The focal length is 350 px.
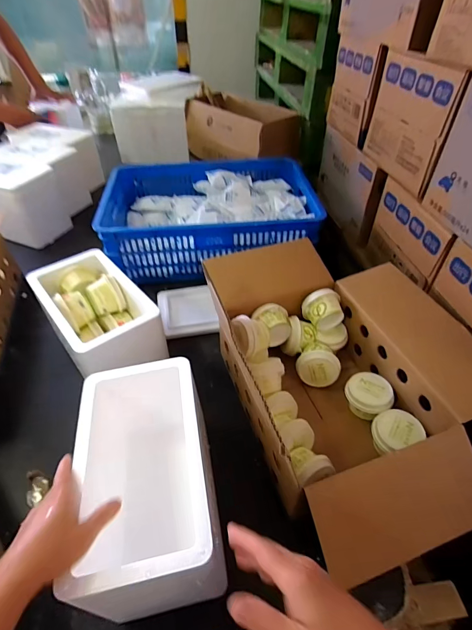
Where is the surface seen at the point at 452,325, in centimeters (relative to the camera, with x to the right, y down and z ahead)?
(41.1, 2.1, 65.8)

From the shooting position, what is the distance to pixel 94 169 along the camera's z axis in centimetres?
129.9

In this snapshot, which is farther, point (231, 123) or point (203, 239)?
point (231, 123)

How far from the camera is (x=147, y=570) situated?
0.353 m

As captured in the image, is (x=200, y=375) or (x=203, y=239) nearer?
(x=200, y=375)

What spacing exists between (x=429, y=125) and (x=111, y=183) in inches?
32.14

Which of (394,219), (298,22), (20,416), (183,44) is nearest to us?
(20,416)

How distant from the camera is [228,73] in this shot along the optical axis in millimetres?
1845

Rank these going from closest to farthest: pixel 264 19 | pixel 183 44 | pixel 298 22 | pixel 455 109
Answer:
pixel 455 109 → pixel 298 22 → pixel 264 19 → pixel 183 44

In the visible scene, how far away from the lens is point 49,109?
151.1 cm

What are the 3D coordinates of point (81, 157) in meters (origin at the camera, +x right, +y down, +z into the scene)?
(-0.540, -0.548, 1.212)

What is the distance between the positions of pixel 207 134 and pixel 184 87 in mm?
222

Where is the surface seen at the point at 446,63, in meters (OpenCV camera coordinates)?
(0.379, -0.453, 0.626)

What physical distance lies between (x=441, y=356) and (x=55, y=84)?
2269 mm

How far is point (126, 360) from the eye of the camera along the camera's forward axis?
626 millimetres

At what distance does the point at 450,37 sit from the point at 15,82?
2179mm

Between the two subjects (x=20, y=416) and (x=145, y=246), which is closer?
(x=20, y=416)

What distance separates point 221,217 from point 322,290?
1.229 feet

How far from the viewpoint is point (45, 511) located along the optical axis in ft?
1.213

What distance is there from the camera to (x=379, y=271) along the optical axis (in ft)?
2.619

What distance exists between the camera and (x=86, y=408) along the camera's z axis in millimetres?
500

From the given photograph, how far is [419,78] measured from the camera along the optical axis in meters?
0.698

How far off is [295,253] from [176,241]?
1.109 ft
